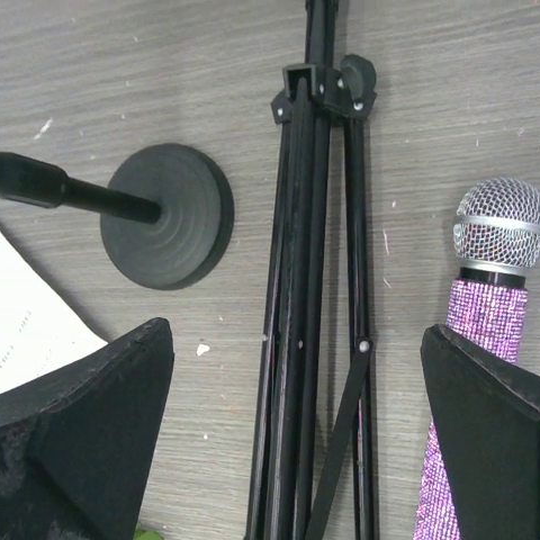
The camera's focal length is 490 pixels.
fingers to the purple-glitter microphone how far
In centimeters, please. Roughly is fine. 15
